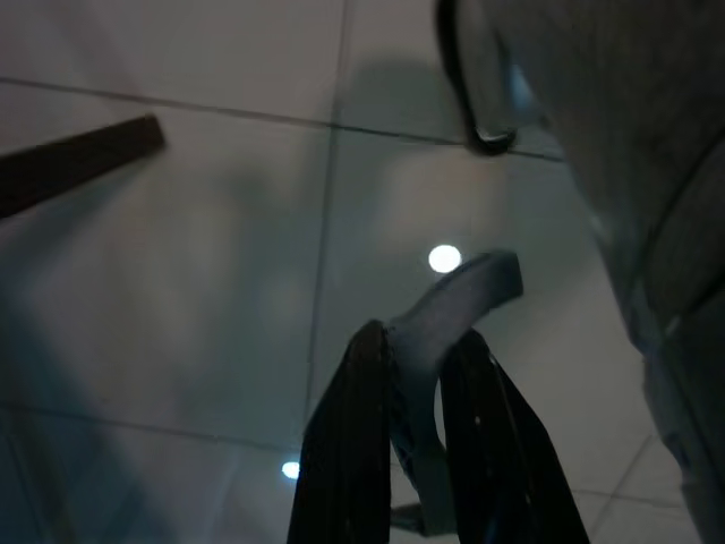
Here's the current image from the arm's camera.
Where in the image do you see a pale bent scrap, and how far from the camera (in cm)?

(460,300), 9.0 centimeters

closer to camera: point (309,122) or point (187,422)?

point (309,122)

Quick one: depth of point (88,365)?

83.2 centimeters

